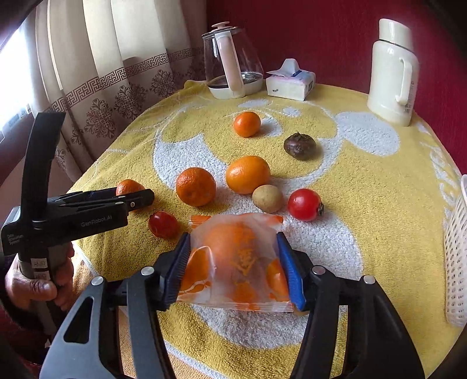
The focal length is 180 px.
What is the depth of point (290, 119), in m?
0.271
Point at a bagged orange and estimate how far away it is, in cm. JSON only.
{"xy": [233, 256], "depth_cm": 9.8}
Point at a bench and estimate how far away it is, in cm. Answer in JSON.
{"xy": [365, 204], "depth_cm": 14.8}
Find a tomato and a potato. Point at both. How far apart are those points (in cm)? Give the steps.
Tomato: pixel (305, 204), depth ~ 13.9 cm
Potato: pixel (267, 198), depth ~ 15.4 cm
Gap across the image ~ 3.0 cm
Depth gap = 15.4 - 13.9 = 1.5 cm
Distance = sqrt(gap across the image**2 + depth gap**2) = sqrt(3.0**2 + 1.5**2) = 3.4 cm
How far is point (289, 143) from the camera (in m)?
0.206
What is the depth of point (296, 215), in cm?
14.6
